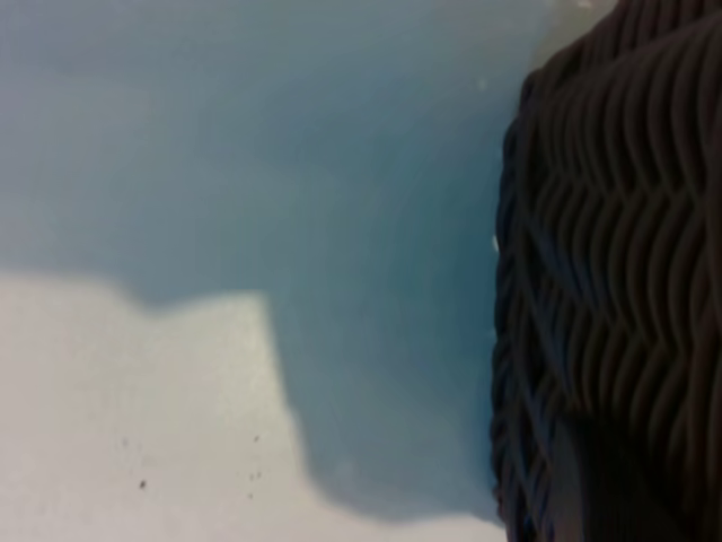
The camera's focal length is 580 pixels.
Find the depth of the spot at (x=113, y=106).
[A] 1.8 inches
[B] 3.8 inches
[B]
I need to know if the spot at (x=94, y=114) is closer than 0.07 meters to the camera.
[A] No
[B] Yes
[A]
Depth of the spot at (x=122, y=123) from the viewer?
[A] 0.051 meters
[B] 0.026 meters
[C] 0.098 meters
[C]
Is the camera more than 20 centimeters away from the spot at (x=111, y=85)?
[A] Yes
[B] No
[B]
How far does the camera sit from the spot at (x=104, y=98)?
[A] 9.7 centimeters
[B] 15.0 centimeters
[A]
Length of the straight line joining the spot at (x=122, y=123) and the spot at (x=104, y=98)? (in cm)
0.5 centimeters
